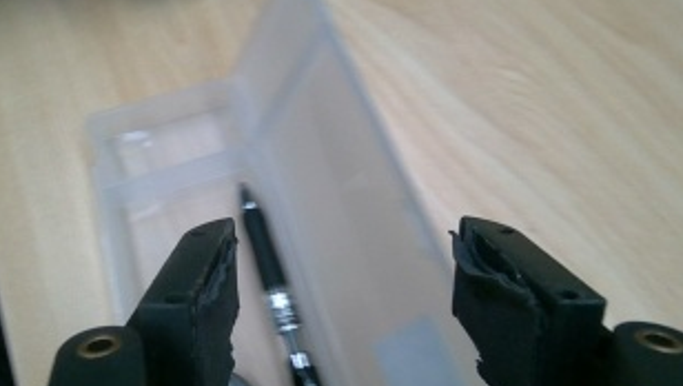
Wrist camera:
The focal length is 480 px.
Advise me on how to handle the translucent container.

Grip it gently by its rigid edges and keep it level so that nothing slides out.

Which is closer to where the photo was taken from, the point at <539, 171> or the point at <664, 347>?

Of the point at <539, 171> and the point at <664, 347>, the shallower in depth is the point at <664, 347>.

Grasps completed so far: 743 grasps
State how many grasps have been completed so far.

743 grasps

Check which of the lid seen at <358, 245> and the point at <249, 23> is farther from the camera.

Of the lid seen at <358, 245> and the point at <249, 23>, the more distant from the viewpoint is the point at <249, 23>.

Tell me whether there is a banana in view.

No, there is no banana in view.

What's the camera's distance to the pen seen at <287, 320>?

The pen seen at <287, 320> is at a depth of 196 millimetres.

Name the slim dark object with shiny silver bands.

It is a pen.

